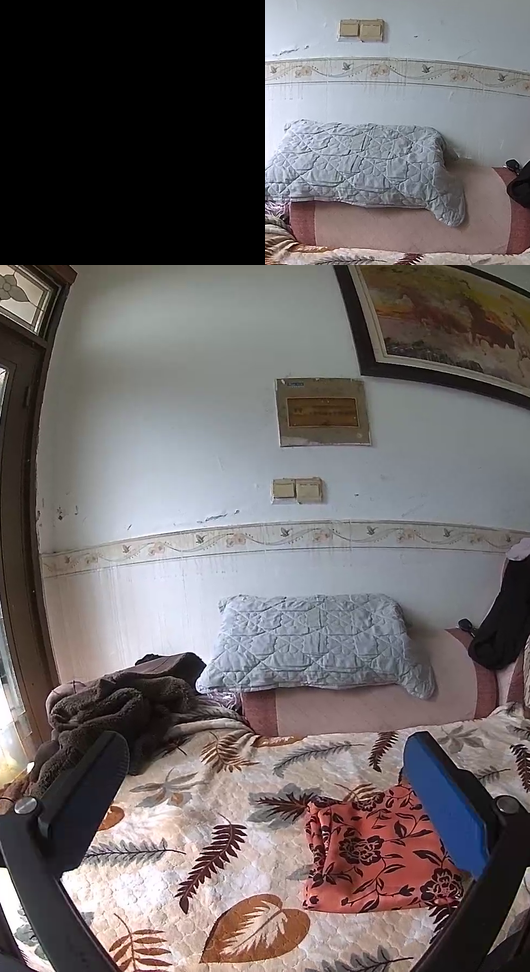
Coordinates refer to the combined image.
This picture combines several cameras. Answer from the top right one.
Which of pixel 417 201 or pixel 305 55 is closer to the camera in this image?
pixel 417 201

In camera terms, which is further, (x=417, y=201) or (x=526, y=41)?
(x=526, y=41)

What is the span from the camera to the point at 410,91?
1.138 m

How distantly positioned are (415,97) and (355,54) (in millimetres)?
280

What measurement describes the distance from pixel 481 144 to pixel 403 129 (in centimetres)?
32.6

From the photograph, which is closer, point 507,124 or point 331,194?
point 331,194

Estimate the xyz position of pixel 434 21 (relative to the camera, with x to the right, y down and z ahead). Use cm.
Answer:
(14.6, -43.2, 111.0)

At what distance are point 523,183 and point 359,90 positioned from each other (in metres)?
0.677

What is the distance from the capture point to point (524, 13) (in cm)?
109.7

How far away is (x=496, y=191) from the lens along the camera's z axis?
3.098 feet

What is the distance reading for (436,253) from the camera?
0.842 meters

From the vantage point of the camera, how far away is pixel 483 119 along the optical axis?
1142 mm

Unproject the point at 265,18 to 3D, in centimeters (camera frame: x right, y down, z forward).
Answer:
(-52.3, -49.9, 111.3)

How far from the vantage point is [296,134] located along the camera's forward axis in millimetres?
1023

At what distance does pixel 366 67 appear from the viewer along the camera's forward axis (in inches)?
44.58

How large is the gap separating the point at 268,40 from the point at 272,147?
0.453 m

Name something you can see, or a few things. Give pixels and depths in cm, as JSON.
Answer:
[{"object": "grey quilted pillow", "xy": [360, 164], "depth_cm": 86.1}]

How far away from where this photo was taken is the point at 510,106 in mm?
1135
